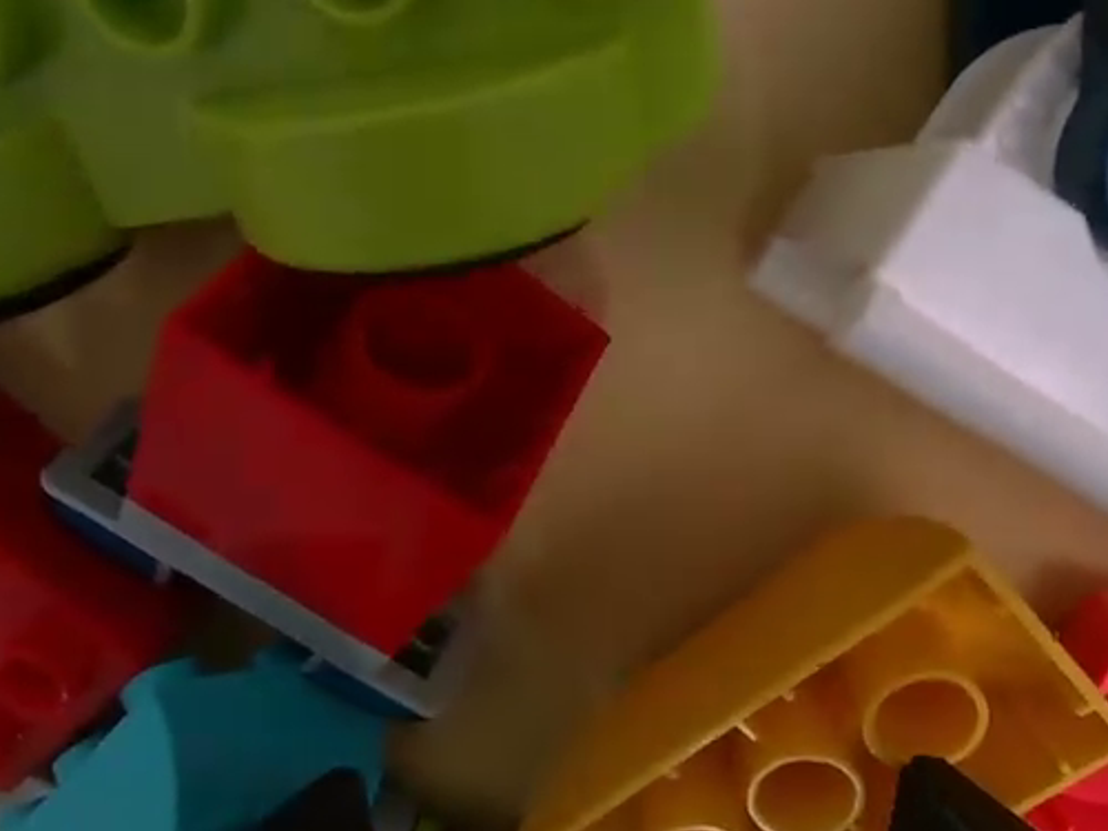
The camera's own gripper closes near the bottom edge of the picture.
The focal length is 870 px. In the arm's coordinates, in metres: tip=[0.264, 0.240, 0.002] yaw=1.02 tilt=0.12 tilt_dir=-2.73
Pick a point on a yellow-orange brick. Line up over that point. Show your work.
Yellow-orange brick: at (798, 756)
Going straight down, the gripper lands at: (640, 776)
Gap right in the image ≈ 0.017 m
Gap up in the image ≈ 0.006 m
Image right, in the arm's axes = (cos(yaw), sin(yaw)) = (cos(1.02), sin(1.02)) = (0.523, 0.852)
Image up, in the arm's axes = (-sin(yaw), cos(yaw)) = (-0.852, 0.523)
Move = gap right × image right + gap up × image up = 0.017 × (0.523, 0.852) + 0.006 × (-0.852, 0.523) = (0.004, 0.018) m
Target = tip + move = (0.264, 0.240) + (0.004, 0.018) = (0.268, 0.258) m
Length of the move = √(0.004² + 0.018²) = 0.018 m
Lined up already (within 0.02 m)? 0.018 < 0.02, so yes
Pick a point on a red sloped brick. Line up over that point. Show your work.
Red sloped brick: at (355, 457)
Going straight down, the gripper lands at: (640, 776)
Gap right in the image ≈ -0.023 m
Gap up in the image ≈ 0.043 m
Image right, in the arm's axes = (cos(yaw), sin(yaw)) = (cos(1.02), sin(1.02)) = (0.523, 0.852)
Image up, in the arm's axes = (-sin(yaw), cos(yaw)) = (-0.852, 0.523)
Move = gap right × image right + gap up × image up = -0.023 × (0.523, 0.852) + 0.043 × (-0.852, 0.523) = (-0.049, 0.003) m
Target = tip + move = (0.264, 0.240) + (-0.049, 0.003) = (0.215, 0.243) m
Length of the move = √((-0.049)² + 0.003²) = 0.049 m
Lined up already (within 0.02 m)? 0.049 ≥ 0.02, so no
